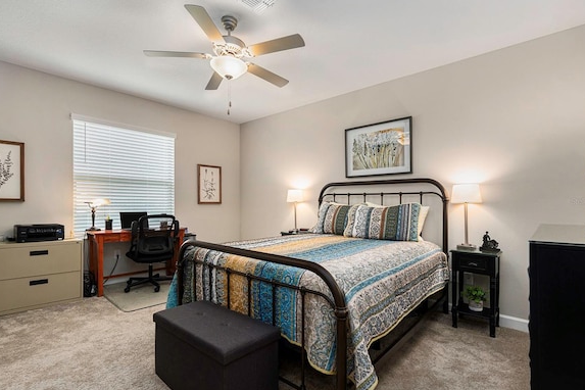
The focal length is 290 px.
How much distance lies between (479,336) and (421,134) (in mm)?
2182

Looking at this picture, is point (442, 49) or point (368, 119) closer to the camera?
point (442, 49)

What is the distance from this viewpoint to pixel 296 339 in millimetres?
1665

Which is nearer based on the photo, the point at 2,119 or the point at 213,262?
the point at 213,262

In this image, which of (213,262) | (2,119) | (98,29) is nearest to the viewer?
(213,262)

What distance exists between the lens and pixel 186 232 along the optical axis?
4.70 meters

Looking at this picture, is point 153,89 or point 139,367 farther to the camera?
point 153,89

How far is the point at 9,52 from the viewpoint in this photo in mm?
2966

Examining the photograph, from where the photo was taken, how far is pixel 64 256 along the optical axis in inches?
126

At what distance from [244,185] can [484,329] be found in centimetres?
425

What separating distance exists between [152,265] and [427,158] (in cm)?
411

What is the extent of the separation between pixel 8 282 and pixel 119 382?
211 cm

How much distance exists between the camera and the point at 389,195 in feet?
12.4

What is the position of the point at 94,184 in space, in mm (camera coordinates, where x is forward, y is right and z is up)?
(3905, -2756, 148)

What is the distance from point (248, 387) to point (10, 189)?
11.8 ft

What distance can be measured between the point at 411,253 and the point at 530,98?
1.90 m

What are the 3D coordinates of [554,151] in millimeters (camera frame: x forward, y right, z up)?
(2740, 2374, 391)

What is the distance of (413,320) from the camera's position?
2907 millimetres

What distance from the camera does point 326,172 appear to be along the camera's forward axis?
174 inches

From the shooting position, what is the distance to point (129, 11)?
235 cm

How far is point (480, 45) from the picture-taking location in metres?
2.95

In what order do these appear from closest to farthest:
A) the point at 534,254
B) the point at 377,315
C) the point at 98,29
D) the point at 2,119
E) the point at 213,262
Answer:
the point at 534,254
the point at 377,315
the point at 213,262
the point at 98,29
the point at 2,119

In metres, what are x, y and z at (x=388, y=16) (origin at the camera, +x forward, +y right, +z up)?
(2.47, 0.79, 1.48)
